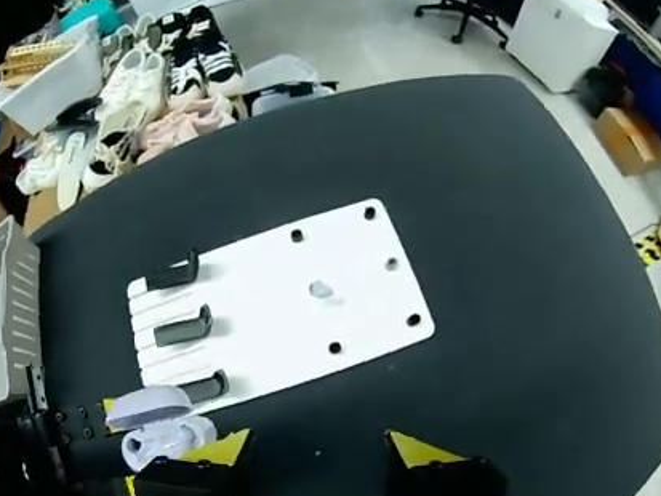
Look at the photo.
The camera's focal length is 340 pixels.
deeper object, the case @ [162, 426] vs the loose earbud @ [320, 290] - the loose earbud
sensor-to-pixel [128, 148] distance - 27 inches
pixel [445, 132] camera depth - 17 inches
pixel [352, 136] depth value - 17 inches
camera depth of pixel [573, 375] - 12 inches
